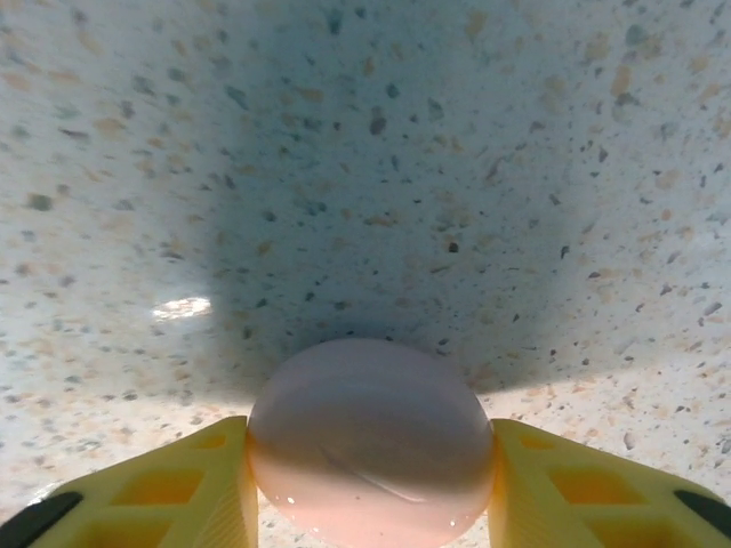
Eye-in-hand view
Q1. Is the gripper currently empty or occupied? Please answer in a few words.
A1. Occupied, holding an object

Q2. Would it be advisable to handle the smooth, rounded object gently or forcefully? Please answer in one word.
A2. Gently

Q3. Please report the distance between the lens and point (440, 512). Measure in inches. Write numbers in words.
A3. Three inches

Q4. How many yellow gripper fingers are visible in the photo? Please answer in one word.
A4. Two

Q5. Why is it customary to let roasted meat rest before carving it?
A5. Resting helps the meat retain its juices when it is carved.

